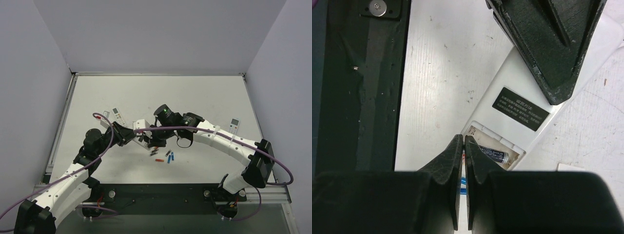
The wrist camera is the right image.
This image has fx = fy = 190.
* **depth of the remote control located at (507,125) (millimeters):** 135
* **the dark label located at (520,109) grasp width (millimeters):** 16
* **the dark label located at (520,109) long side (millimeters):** 36
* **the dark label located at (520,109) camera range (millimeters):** 131
